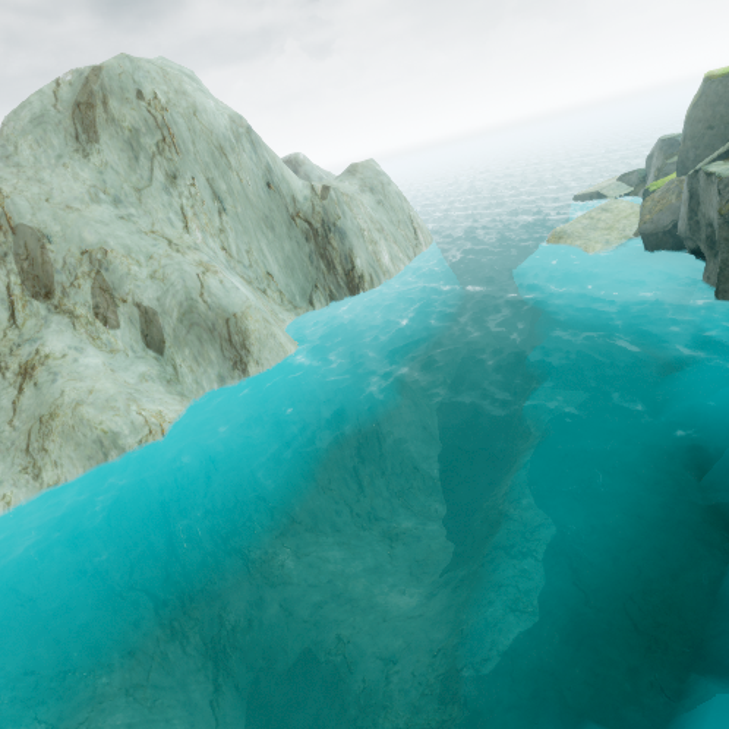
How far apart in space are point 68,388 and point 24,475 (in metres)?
3.00

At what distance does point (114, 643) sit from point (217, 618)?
2.87 m

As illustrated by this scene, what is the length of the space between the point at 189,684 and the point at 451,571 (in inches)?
347

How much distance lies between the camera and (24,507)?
47.2ft

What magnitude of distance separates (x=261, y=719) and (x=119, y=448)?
958cm

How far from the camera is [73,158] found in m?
20.8

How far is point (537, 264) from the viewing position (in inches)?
1033

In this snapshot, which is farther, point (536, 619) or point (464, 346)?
point (464, 346)

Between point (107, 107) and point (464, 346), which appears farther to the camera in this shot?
point (464, 346)

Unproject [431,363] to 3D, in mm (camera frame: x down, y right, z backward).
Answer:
(-32, 4042, -28211)

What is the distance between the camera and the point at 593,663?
10.0 meters

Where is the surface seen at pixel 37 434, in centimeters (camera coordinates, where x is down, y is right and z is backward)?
(226, -1057, -1534)

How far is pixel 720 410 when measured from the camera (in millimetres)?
13986

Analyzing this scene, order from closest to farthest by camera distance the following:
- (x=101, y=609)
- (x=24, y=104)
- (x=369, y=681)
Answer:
(x=369, y=681)
(x=101, y=609)
(x=24, y=104)

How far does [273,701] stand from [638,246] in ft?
79.9

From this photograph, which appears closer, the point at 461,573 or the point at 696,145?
the point at 461,573

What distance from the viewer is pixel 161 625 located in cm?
1446

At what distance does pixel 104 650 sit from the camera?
44.3ft

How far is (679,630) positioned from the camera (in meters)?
10.1

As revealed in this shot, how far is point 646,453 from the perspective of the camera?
15.3 m

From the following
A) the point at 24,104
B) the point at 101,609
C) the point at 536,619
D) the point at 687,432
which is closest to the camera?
the point at 536,619

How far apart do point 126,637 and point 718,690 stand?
14.6 metres

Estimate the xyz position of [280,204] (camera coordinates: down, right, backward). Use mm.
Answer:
(-8542, -4471, -25205)
